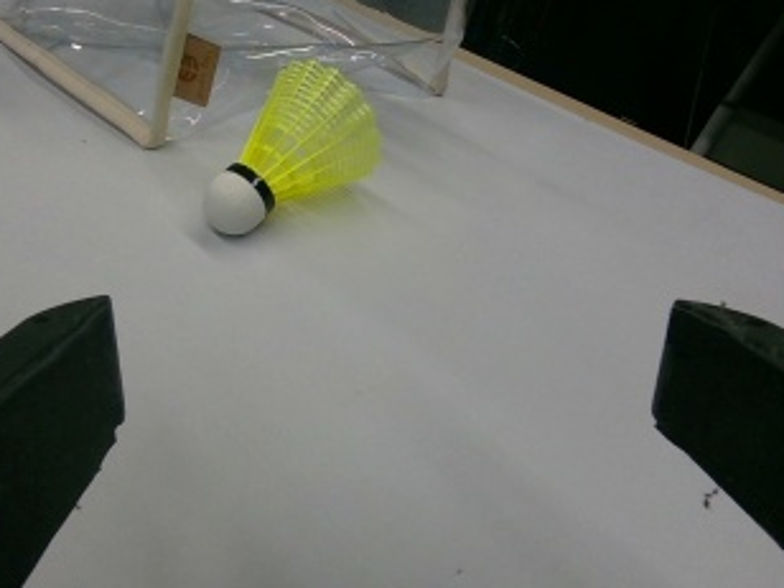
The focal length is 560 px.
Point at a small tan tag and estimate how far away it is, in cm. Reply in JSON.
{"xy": [197, 70], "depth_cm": 27.1}
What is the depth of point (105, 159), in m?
0.269
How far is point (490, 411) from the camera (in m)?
0.192
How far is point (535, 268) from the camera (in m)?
0.260
